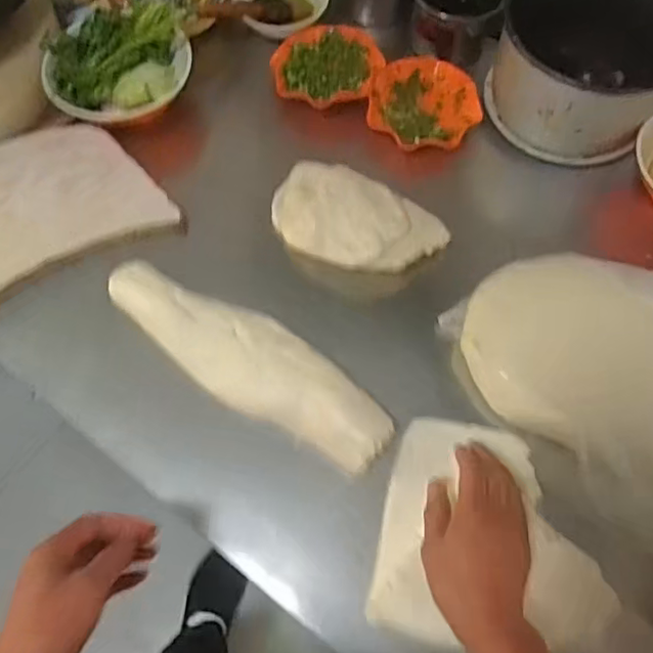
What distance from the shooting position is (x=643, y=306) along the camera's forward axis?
0.66 metres

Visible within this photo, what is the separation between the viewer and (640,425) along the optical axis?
62.9 cm

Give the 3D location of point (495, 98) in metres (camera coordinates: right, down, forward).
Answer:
(0.222, -0.298, 0.811)

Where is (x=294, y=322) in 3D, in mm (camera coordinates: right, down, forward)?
(-40, -4, 771)

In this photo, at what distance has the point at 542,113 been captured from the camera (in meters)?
0.78

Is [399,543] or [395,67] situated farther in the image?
[395,67]

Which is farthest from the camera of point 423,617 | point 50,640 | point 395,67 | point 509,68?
point 395,67

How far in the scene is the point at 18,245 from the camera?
0.76 m

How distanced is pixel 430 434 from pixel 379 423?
6.2cm

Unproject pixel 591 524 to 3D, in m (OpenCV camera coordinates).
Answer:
(0.271, 0.203, 0.636)

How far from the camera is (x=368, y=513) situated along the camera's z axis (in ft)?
2.10

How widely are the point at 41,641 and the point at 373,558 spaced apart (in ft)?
1.07

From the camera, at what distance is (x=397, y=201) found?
29.09 inches

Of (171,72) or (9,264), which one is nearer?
(9,264)

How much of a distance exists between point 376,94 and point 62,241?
455 millimetres

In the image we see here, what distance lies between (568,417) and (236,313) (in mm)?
380

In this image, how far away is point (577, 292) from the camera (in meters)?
0.69

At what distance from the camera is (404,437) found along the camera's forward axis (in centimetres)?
67.0

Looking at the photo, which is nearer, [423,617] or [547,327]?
[423,617]

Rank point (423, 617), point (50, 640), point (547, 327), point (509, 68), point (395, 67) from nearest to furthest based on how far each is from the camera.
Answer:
1. point (50, 640)
2. point (423, 617)
3. point (547, 327)
4. point (509, 68)
5. point (395, 67)

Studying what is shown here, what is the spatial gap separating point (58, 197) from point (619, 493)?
2.374ft

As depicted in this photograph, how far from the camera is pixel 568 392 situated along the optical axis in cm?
66.7

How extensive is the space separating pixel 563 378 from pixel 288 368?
29.8 centimetres
